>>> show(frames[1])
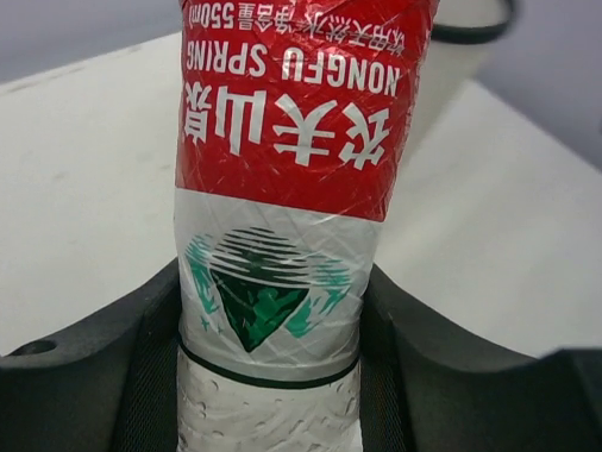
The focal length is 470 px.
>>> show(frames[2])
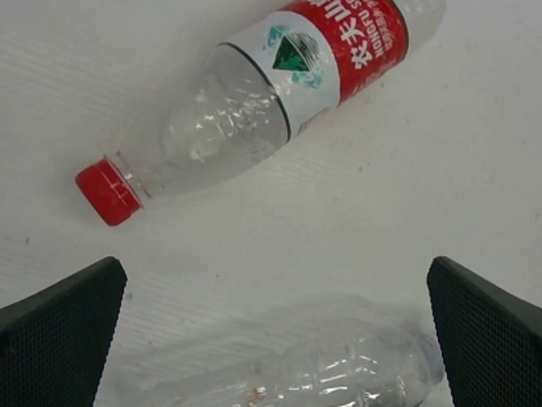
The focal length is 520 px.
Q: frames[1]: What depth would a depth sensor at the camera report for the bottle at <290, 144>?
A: It's about 9.0 centimetres away.
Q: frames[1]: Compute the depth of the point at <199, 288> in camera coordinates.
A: About 10.5 centimetres from the camera.
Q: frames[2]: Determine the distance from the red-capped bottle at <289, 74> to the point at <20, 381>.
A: Straight line: 18.9 centimetres.
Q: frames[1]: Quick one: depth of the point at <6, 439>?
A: 6.1 centimetres from the camera.
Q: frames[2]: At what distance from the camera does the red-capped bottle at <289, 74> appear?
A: About 25.4 centimetres.
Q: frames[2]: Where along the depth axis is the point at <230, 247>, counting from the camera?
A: Depth: 31.2 centimetres.
